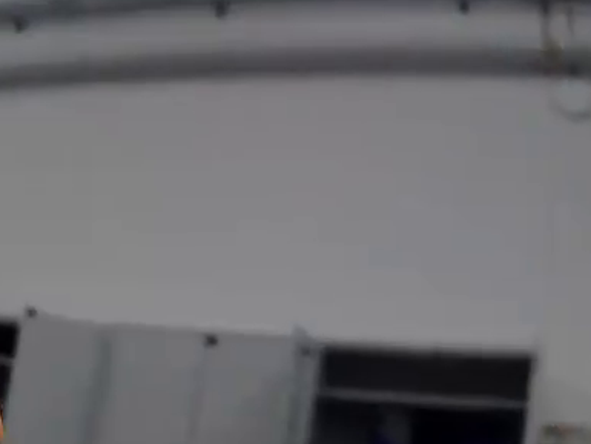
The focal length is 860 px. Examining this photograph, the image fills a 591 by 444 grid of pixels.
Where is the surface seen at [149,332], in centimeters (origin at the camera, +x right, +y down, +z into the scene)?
(-67.5, 51.1, 387.6)

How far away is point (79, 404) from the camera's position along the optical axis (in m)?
3.758

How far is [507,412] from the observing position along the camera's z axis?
11.757 ft

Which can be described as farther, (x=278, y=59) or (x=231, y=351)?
(x=278, y=59)

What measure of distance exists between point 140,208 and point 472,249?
5.697 ft

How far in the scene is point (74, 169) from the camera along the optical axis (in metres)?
4.653

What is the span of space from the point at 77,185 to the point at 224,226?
93.7 centimetres

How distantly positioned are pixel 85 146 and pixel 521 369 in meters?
2.671

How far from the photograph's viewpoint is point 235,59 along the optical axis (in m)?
4.706

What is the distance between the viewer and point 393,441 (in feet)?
12.098

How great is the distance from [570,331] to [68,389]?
92.36 inches

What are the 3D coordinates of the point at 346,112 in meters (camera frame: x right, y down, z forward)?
(0.264, -0.570, 4.429)

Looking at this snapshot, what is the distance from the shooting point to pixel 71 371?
374.7 cm

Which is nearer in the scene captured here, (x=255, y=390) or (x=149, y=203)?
(x=255, y=390)

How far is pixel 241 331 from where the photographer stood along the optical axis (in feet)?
13.332

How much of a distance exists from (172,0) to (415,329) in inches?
97.57

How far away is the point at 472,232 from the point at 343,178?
2.324ft

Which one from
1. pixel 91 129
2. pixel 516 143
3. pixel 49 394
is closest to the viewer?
pixel 49 394

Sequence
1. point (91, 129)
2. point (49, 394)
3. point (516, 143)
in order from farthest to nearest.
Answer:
point (91, 129), point (516, 143), point (49, 394)

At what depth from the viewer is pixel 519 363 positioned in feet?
11.909

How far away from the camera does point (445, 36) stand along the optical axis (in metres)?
4.505

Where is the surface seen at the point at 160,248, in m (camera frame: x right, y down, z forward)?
(-0.694, 0.133, 4.341)
